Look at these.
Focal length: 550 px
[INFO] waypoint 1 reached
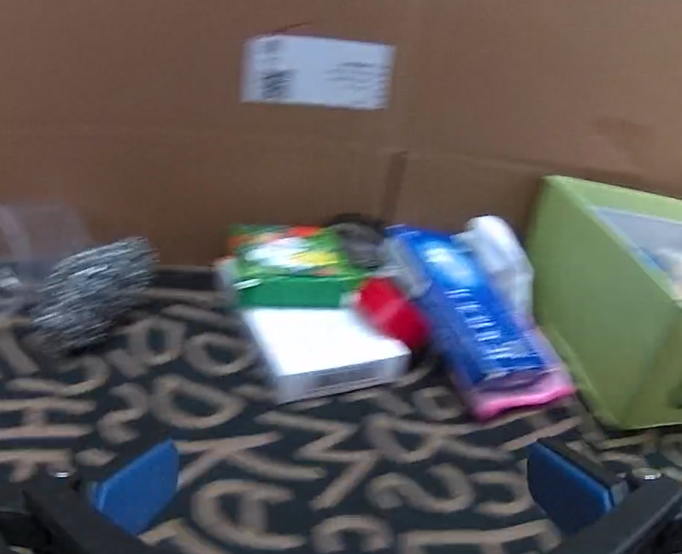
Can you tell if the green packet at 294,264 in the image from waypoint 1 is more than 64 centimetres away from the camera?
Nope
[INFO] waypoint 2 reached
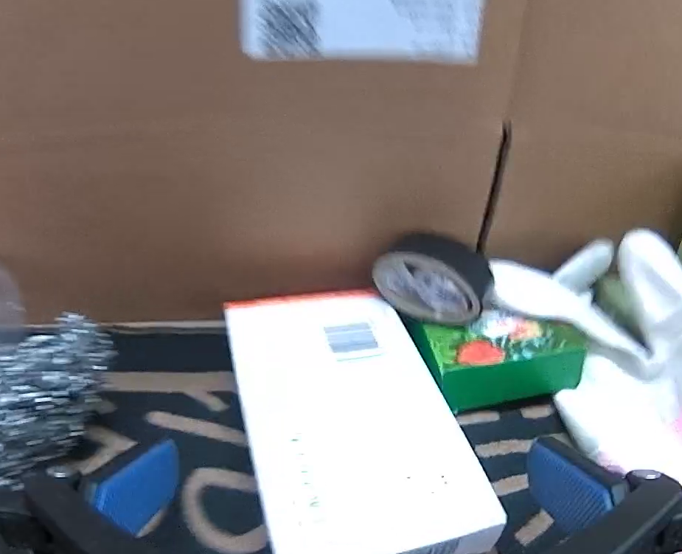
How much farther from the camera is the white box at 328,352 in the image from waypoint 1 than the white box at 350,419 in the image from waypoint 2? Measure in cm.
9.6 centimetres
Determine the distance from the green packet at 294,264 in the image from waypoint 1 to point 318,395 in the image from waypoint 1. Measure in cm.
7.4 centimetres
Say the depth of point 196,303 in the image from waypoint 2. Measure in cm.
22.2 centimetres
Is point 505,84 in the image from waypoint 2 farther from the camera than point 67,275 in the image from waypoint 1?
Nope
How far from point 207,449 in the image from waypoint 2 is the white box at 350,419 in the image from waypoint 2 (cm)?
5.0 centimetres
